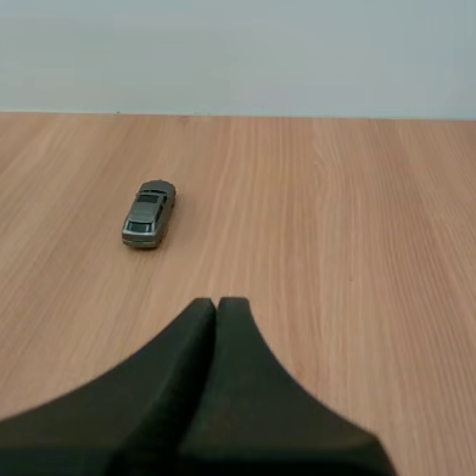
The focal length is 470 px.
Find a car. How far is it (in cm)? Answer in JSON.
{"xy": [149, 213], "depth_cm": 32.1}
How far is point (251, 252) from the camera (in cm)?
32.0
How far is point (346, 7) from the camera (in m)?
0.42
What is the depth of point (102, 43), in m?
0.45
